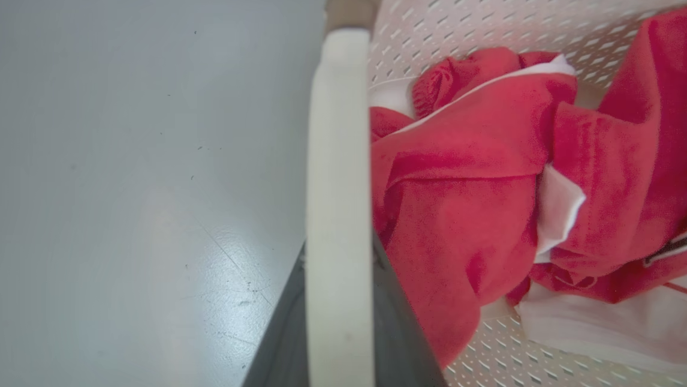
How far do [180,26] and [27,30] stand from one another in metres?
0.132

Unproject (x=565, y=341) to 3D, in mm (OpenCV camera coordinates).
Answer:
(146, 98, 187)

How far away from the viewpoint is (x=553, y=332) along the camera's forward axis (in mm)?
189

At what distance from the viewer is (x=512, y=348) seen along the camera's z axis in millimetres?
198

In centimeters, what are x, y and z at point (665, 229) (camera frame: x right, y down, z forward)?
(16.9, 1.9, 14.3)

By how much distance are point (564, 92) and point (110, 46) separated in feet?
1.177

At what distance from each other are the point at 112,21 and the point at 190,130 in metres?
0.131

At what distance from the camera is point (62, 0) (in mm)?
245

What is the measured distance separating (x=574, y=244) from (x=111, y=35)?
389 mm

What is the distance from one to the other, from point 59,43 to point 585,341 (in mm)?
480

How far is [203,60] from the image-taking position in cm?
26.5

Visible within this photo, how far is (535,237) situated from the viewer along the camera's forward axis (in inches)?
6.02

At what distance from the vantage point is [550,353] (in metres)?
0.191

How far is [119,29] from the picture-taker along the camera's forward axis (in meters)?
0.257

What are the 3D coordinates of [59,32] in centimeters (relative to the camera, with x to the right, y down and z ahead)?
(-26.1, -14.7, 24.7)

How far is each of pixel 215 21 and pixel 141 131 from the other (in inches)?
4.95

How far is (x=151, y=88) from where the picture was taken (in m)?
0.257

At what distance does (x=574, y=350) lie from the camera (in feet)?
0.607
